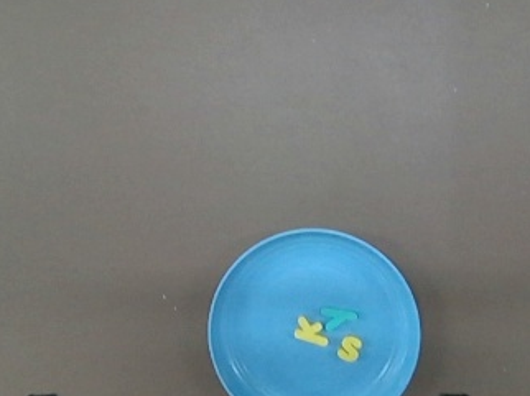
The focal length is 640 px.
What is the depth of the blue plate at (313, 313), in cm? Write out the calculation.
True span ≈ 19.8 cm
Opposite edges: (209, 333), (420, 333)
Apparent span = 420 - 209 = 211 px
Distance from the camera = focal length × true span / apparent span = 640 × 19.8 / 211 = 60.1 cm
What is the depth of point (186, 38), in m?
0.62
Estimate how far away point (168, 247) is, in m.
0.63
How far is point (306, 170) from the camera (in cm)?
61.8
